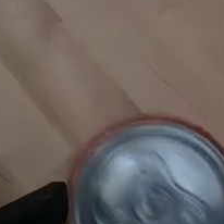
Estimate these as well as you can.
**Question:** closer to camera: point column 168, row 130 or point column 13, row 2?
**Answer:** point column 168, row 130

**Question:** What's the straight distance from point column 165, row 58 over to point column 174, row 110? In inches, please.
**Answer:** 1.5

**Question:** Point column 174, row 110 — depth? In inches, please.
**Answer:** 9.3

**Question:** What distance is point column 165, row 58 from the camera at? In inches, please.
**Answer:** 9.6

